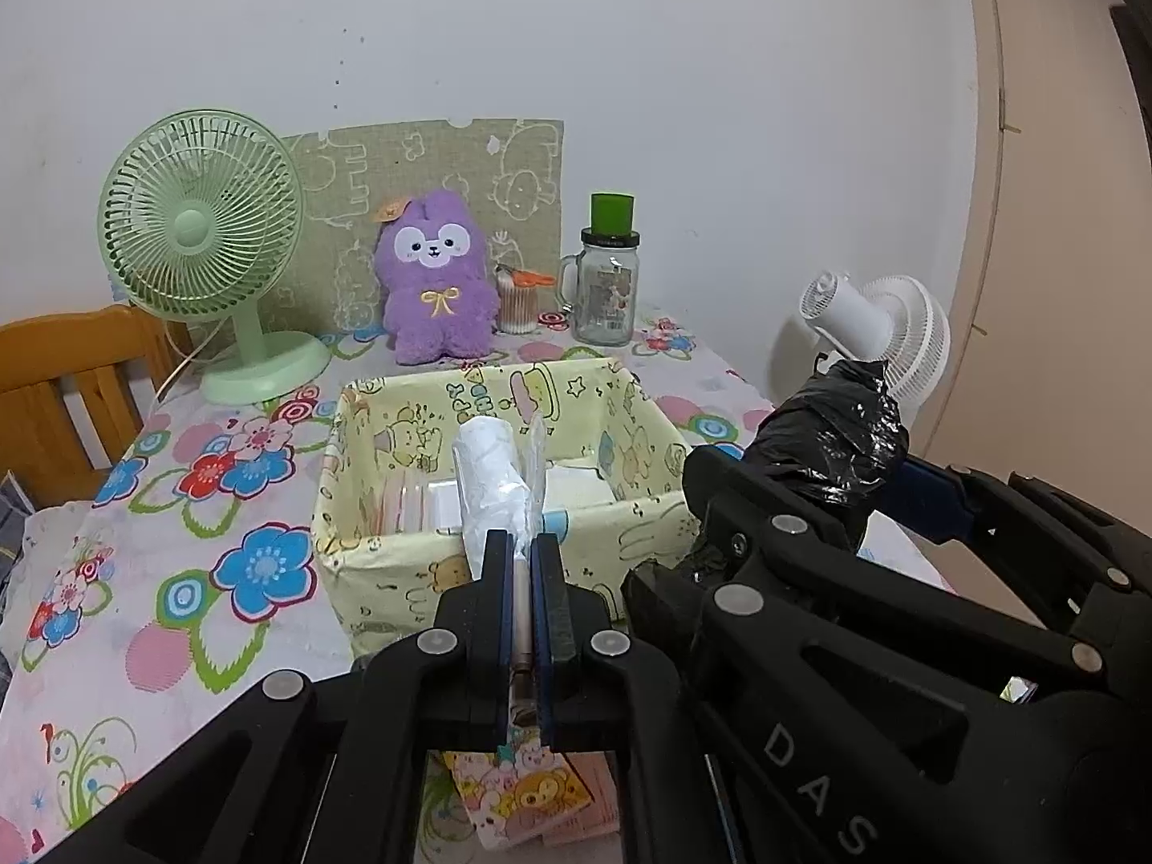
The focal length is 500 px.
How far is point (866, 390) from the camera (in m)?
0.111
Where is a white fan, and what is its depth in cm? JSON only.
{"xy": [891, 321], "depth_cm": 64.1}
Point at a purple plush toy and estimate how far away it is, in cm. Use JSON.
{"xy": [440, 306], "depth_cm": 54.9}
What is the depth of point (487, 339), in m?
0.583
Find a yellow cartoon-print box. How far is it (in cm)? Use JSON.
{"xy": [383, 585], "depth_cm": 20.5}
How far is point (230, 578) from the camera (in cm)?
29.1
